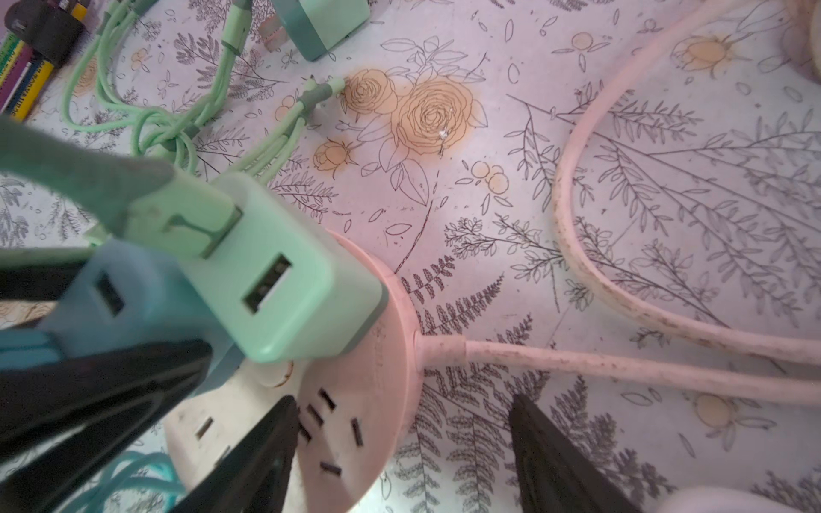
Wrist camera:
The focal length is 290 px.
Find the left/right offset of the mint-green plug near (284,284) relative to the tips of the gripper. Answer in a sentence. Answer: With respect to the gripper tips, the lateral displacement of the mint-green plug near (284,284) is 29 mm to the left.
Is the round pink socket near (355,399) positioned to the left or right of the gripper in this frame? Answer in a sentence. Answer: To line up with the round pink socket near (355,399), the gripper must shift left.
